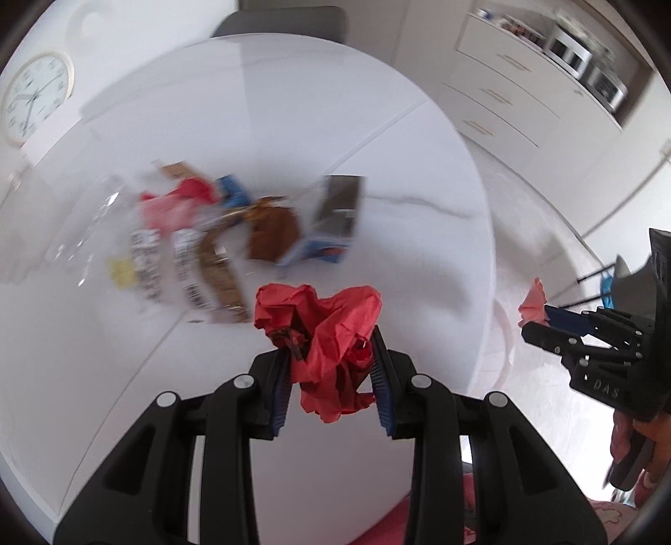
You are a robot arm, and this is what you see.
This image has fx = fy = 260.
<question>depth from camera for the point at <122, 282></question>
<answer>I'd say 0.172 m.</answer>
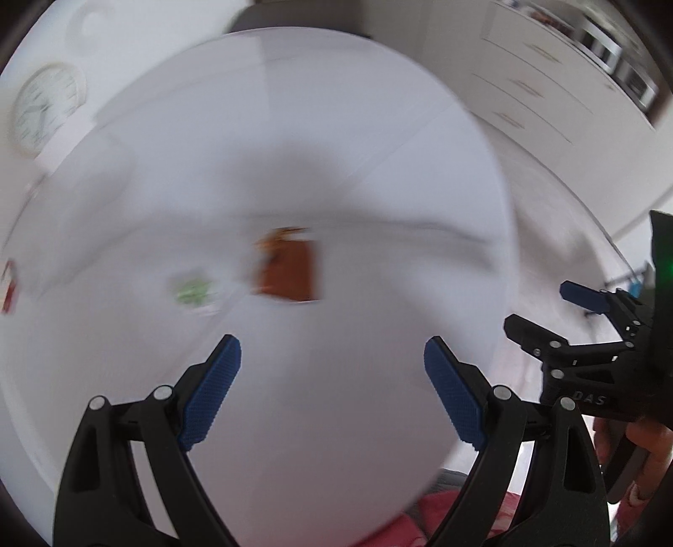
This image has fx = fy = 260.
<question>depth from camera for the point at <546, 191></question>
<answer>I'd say 1.154 m.</answer>
